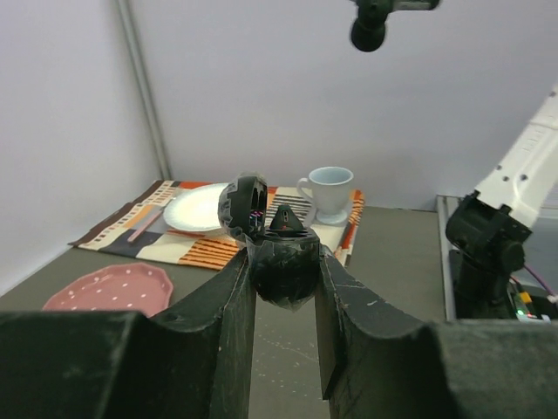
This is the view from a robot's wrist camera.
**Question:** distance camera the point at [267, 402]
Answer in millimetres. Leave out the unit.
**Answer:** 385

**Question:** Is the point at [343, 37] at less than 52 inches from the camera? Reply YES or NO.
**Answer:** YES

